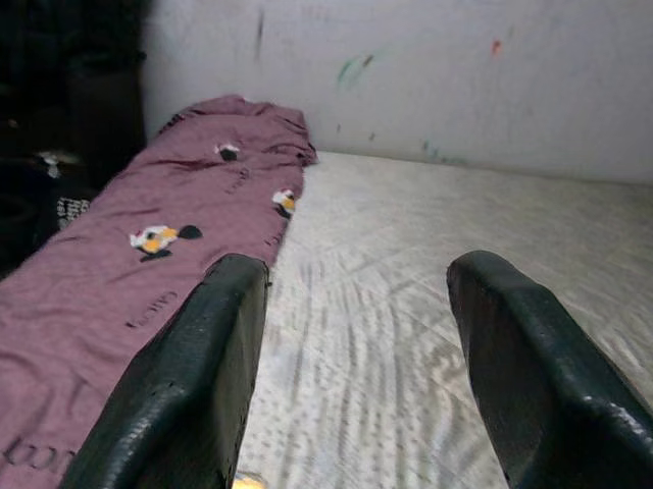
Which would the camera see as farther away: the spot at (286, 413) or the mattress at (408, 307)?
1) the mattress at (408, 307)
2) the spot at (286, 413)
1
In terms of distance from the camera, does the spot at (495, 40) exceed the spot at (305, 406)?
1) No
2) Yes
2
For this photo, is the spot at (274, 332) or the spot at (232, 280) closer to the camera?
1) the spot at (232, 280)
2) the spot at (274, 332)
1
